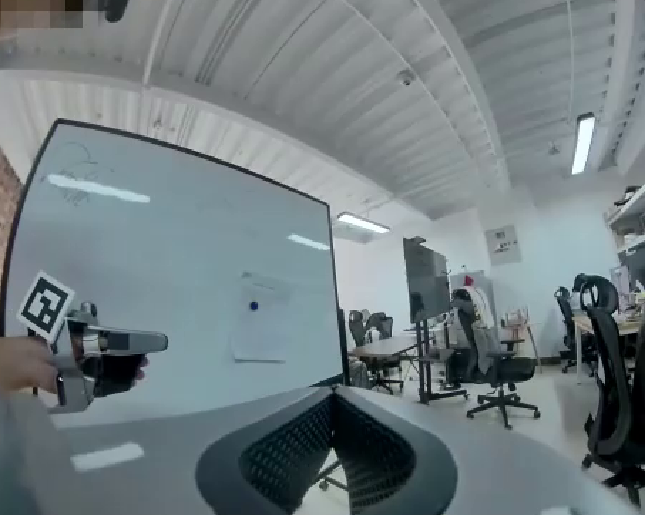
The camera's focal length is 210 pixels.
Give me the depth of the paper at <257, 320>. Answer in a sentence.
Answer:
The camera sees the paper at <257, 320> at a depth of 0.72 m.
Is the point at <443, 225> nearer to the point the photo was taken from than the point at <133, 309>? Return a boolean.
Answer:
false
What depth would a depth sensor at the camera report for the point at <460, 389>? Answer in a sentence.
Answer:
The point at <460, 389> is at a depth of 1.99 m.
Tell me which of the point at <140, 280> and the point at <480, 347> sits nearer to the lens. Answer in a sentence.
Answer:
Between the point at <140, 280> and the point at <480, 347>, the one that comes first in depth is the point at <140, 280>.
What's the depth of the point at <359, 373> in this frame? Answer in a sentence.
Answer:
From the lens, the point at <359, 373> is about 2.12 m away.
